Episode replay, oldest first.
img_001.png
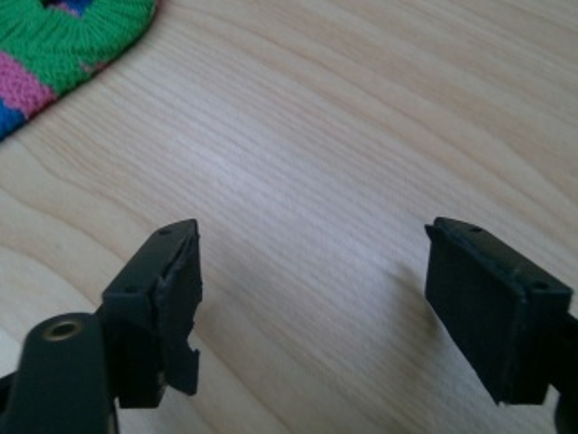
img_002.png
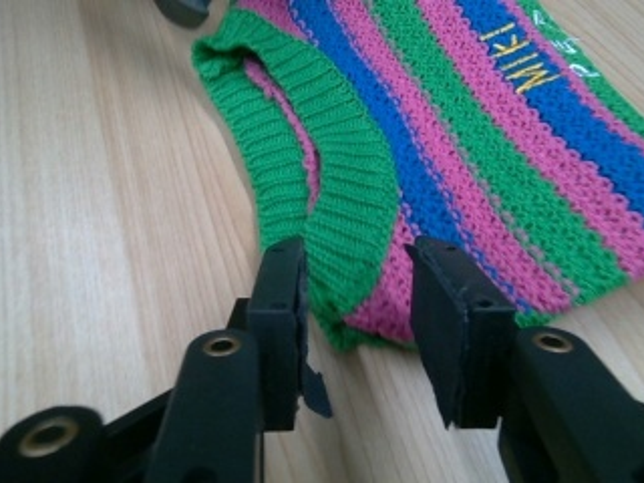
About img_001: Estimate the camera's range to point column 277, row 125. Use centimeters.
13.5 cm
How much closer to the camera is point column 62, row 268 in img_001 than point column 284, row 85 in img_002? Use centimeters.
4.3 cm
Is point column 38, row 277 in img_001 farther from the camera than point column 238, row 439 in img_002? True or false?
True
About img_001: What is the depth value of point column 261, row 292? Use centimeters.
11.2 cm
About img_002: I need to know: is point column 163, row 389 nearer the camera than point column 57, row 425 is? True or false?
False
